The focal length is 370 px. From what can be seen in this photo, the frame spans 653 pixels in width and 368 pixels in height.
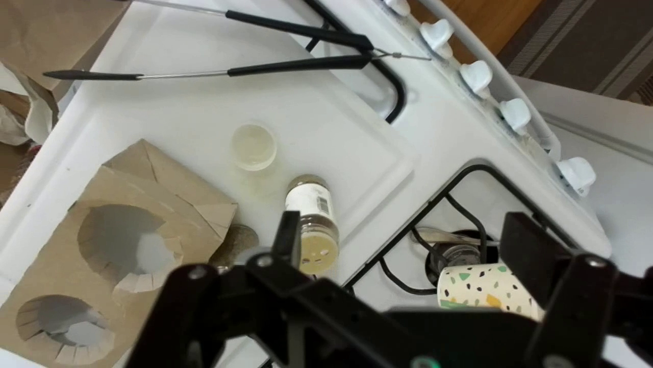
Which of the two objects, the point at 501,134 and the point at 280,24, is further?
the point at 501,134

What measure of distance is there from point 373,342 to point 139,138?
0.340 meters

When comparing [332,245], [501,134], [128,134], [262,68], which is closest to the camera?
[332,245]

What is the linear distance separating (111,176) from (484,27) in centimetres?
129.6

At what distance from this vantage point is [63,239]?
29.9 cm

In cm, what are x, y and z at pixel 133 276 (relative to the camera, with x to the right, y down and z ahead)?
(-17.1, 7.9, 32.8)

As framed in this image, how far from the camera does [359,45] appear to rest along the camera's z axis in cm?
31.0

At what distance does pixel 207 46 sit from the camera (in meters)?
0.321

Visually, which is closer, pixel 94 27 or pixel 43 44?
pixel 43 44

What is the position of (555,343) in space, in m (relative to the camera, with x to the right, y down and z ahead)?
(0.045, 0.031, 0.074)

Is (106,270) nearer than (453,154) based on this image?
Yes

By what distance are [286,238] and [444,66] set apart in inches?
14.23

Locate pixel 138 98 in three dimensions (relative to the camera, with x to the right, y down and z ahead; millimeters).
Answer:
(-170, -78, 335)

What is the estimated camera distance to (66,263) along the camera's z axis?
30.7 centimetres

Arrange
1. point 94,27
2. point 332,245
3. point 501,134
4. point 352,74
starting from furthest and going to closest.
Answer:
point 94,27
point 501,134
point 352,74
point 332,245

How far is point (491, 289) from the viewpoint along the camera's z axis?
15.77 inches

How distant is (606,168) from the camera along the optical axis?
599 mm

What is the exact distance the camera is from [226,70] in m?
0.321

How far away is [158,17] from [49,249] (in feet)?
0.684

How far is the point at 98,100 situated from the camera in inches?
13.14

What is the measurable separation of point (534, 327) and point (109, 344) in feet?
1.237

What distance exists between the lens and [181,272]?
106 millimetres

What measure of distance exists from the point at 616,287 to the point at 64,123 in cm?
40.8
